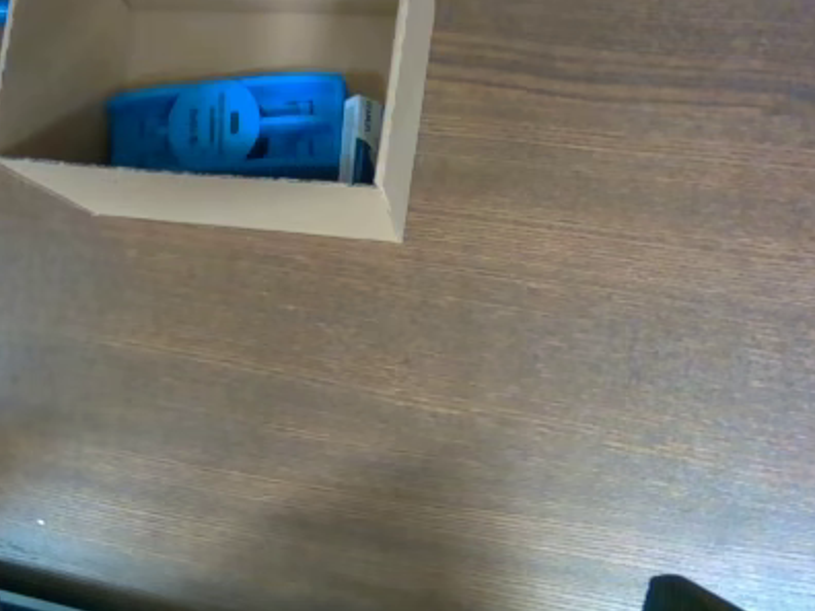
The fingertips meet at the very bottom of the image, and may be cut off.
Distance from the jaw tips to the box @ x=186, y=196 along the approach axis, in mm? 271
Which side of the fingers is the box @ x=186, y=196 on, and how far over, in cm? left: 7.2
